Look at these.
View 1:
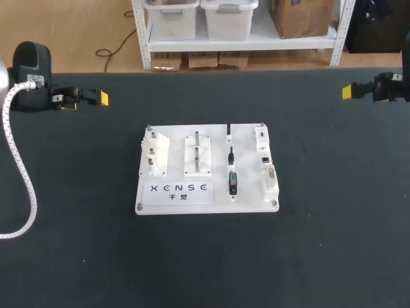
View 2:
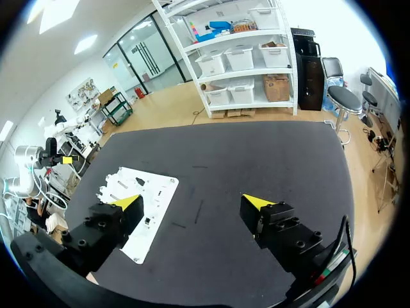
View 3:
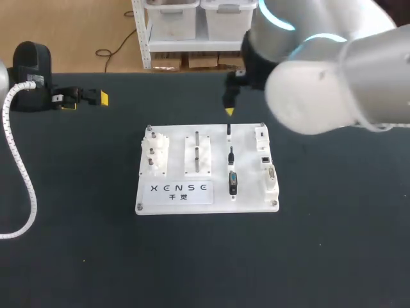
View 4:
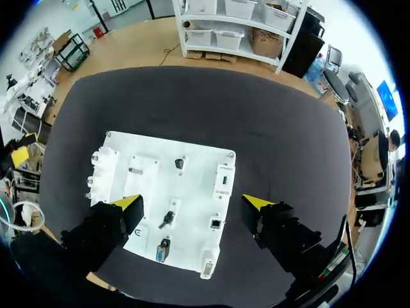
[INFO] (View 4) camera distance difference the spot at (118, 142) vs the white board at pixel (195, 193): 3.5 centimetres.
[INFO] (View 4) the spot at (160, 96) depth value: 30.1 centimetres.
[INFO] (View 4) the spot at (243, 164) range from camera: 25.0 centimetres.
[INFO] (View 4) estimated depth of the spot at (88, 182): 20.3 centimetres.
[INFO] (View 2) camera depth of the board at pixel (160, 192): 34.0 centimetres.
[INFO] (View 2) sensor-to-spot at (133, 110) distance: 323.4 centimetres.
